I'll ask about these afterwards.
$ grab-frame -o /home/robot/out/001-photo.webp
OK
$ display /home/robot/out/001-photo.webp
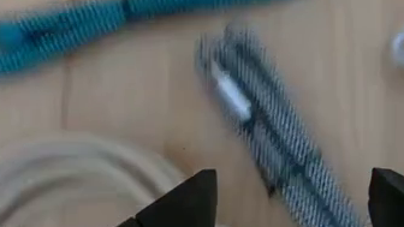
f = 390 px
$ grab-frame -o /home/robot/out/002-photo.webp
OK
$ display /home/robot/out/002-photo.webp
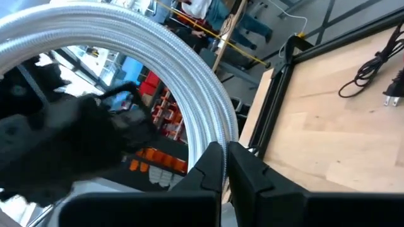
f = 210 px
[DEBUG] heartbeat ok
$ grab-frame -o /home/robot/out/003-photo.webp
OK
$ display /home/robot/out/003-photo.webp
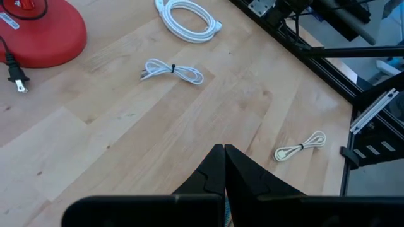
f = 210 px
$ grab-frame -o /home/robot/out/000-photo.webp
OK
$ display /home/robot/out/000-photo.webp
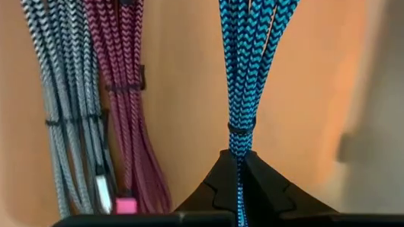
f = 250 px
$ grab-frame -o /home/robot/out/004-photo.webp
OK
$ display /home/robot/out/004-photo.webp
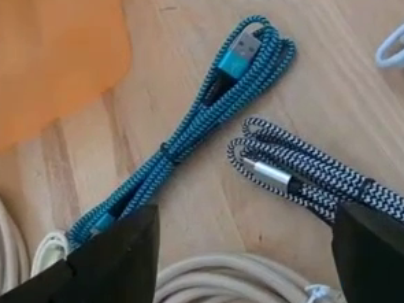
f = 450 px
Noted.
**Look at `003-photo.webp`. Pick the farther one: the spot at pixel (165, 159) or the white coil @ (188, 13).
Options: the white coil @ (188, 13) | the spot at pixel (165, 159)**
the white coil @ (188, 13)

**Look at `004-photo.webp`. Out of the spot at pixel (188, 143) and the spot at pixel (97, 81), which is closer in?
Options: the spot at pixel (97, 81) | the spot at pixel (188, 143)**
the spot at pixel (188, 143)

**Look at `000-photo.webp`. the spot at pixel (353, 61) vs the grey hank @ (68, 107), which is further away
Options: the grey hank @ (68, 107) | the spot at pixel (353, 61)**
the spot at pixel (353, 61)

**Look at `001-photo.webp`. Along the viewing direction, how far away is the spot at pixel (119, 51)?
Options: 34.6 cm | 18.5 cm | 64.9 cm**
18.5 cm

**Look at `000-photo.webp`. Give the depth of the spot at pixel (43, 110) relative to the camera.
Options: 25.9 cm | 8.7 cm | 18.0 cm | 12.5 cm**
12.5 cm

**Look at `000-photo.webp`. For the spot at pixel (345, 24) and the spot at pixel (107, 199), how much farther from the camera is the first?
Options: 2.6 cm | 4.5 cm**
4.5 cm

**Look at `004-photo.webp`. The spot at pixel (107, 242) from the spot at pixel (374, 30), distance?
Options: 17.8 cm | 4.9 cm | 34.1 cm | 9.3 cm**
17.8 cm

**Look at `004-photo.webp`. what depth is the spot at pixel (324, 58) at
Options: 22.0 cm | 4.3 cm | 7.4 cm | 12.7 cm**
22.0 cm

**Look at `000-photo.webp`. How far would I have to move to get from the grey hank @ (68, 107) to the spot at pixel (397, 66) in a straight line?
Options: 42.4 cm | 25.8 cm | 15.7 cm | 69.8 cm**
25.8 cm

